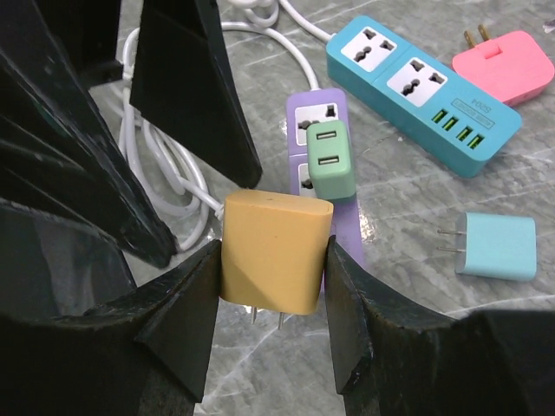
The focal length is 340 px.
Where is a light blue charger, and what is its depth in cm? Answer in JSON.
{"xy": [494, 244], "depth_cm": 22.2}
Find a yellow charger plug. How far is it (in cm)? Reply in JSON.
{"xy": [276, 233], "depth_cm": 12.6}
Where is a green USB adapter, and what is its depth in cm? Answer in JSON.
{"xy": [330, 159], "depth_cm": 20.5}
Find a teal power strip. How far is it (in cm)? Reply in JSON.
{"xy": [453, 119], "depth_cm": 25.0}
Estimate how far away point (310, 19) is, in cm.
33.5
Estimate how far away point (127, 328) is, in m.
0.06
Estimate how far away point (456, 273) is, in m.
0.24
